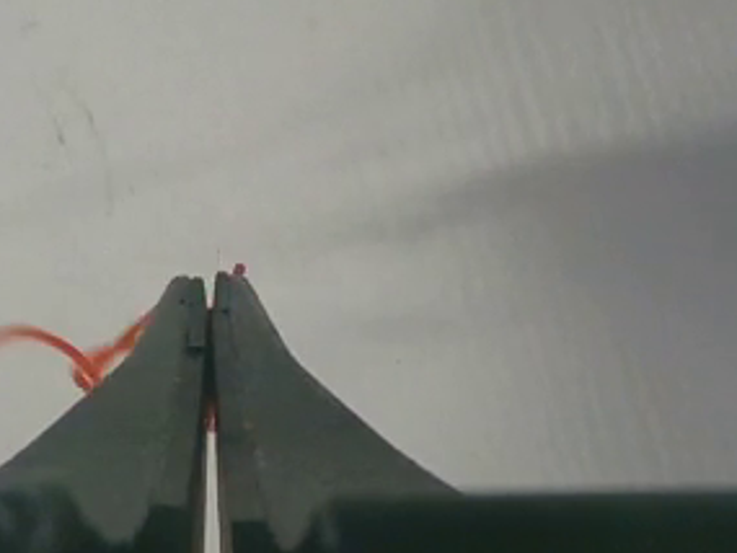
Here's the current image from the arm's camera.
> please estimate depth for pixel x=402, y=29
8.3 in
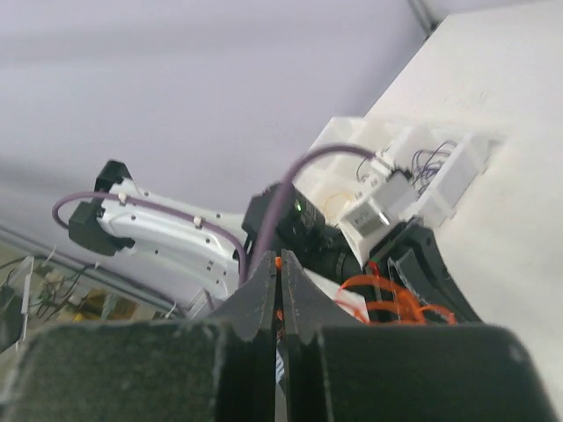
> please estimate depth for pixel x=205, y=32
28.0 in
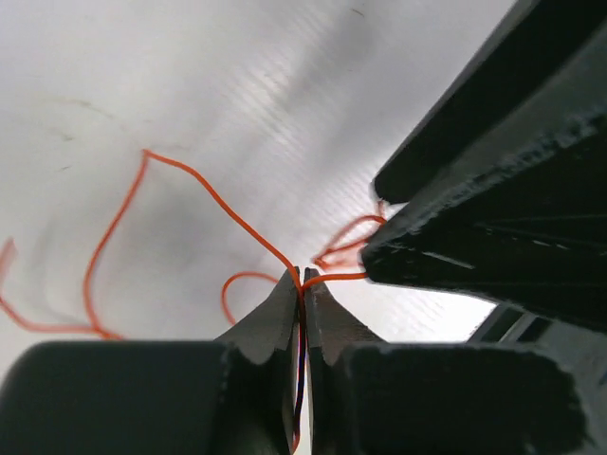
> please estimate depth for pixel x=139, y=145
6.4 in
